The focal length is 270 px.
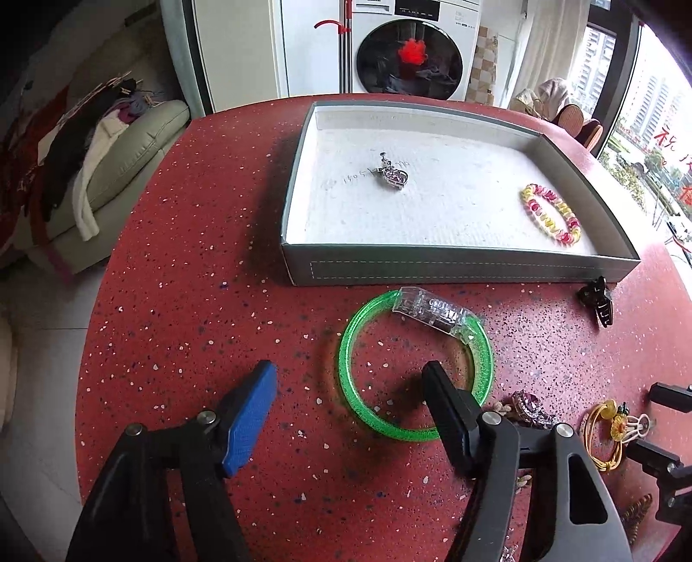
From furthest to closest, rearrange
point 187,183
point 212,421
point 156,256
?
point 187,183, point 156,256, point 212,421

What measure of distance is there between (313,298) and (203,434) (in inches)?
3.67

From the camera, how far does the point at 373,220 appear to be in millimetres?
170

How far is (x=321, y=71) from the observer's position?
874 mm

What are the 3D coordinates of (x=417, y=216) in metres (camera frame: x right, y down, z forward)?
(0.047, -0.054, 0.173)

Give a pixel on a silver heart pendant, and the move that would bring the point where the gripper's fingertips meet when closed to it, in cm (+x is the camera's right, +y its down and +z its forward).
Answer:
[391, 174], offset (3.3, -12.7, 5.7)

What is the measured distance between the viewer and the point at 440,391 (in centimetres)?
9.1

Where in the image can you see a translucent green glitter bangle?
(414, 368)

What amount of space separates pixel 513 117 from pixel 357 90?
0.89 metres

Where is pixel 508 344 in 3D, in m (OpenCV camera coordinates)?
(0.090, 0.027, 0.130)

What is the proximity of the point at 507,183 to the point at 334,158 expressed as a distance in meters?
0.16

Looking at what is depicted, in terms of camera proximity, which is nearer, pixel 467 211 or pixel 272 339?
pixel 272 339

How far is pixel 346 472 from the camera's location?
0.326ft

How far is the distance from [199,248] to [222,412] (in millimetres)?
132

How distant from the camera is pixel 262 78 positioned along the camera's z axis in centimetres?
65.1

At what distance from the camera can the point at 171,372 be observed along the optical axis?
121 millimetres

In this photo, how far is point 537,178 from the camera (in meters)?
0.22

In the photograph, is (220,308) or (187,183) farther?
(187,183)

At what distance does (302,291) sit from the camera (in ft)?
0.48

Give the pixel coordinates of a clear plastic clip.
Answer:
(432, 311)
